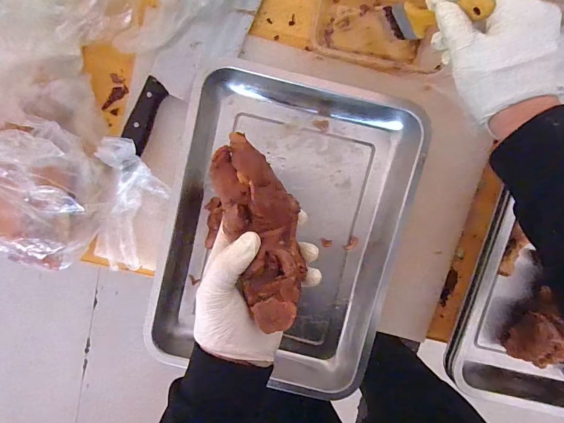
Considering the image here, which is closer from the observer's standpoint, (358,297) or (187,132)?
(187,132)

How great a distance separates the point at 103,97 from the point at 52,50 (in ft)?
0.24

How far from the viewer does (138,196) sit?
0.46 meters

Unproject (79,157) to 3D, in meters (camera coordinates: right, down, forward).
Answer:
(-0.245, -0.065, 0.418)

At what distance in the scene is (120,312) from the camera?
125.9 cm

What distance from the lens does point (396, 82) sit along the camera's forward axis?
486 mm

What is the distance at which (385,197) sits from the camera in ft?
1.52

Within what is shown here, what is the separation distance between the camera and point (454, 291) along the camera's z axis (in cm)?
51.5

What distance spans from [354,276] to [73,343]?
121.0 centimetres

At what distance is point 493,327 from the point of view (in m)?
0.51

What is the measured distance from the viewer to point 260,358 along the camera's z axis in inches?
11.82

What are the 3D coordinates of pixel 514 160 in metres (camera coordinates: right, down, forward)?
(0.209, -0.045, 0.321)

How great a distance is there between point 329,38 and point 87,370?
1.36 meters

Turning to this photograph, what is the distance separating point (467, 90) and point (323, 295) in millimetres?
306

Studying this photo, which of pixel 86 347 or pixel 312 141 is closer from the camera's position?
pixel 312 141

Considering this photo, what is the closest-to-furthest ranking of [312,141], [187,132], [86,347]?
[187,132], [312,141], [86,347]

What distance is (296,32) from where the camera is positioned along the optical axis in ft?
1.59

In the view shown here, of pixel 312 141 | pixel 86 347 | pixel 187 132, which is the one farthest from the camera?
pixel 86 347

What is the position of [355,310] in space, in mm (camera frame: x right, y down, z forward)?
(101, 137, 475)

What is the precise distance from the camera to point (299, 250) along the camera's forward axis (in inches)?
12.78

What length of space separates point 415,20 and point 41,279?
1.27 metres

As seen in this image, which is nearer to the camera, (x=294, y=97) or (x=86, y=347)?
(x=294, y=97)

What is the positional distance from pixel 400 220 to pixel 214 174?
256mm
